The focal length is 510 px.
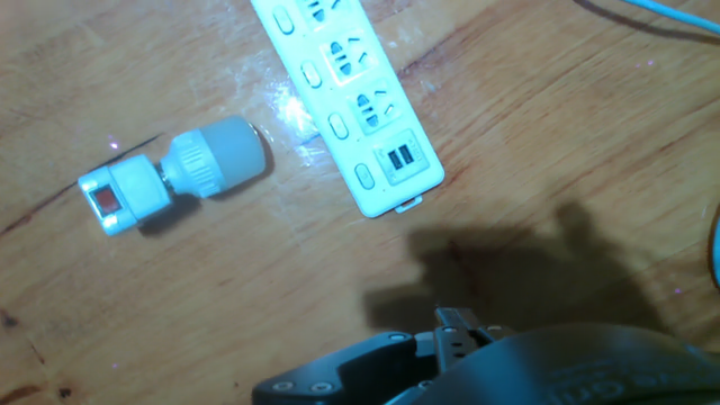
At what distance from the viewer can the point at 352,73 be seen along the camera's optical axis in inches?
14.68

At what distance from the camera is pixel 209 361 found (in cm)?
42.4

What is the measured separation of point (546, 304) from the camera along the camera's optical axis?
0.421 m

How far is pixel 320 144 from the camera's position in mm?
407

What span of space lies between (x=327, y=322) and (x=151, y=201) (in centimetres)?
16.9

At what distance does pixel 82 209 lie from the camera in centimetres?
41.1

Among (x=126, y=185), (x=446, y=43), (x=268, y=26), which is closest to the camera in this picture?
(x=126, y=185)

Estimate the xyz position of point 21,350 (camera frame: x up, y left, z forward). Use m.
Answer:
(-0.121, 0.286, 0.421)

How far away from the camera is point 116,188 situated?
0.337 m

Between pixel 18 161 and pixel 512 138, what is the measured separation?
0.395 metres

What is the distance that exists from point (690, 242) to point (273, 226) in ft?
1.113

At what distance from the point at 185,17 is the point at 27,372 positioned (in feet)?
1.048

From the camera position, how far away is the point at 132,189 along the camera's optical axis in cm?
34.0

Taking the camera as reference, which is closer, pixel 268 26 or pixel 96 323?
pixel 268 26

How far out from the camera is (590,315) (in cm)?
42.2

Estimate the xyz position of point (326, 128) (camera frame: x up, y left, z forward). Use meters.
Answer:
(0.056, 0.030, 0.377)

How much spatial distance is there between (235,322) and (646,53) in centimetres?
39.3

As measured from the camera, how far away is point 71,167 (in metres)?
0.407

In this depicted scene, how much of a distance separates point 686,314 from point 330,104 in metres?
0.338

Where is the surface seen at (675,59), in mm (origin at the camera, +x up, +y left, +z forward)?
(115, -243, 402)

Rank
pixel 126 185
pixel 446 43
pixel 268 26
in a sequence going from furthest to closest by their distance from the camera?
pixel 446 43, pixel 268 26, pixel 126 185

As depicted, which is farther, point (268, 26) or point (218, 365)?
point (218, 365)

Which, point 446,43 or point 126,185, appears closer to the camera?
point 126,185
